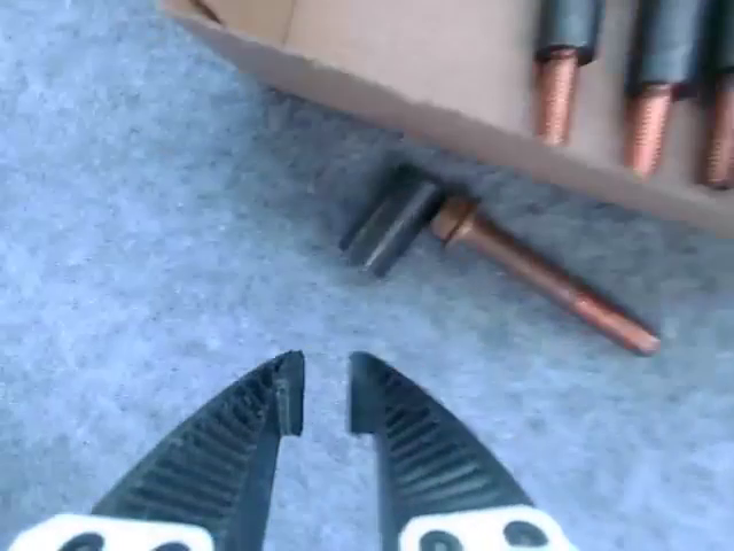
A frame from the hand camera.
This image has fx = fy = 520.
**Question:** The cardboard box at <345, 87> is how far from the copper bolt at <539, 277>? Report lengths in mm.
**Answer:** 80 millimetres

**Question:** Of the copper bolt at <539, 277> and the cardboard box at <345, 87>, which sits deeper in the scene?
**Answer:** the copper bolt

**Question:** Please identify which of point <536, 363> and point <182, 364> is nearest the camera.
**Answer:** point <536, 363>

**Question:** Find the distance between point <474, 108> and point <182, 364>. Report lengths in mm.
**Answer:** 140 millimetres

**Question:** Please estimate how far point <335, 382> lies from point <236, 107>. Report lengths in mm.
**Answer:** 110 millimetres

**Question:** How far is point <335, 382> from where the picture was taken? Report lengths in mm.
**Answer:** 184 millimetres

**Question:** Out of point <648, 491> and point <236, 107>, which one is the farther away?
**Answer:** point <236, 107>

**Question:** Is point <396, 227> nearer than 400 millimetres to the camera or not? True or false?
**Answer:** true

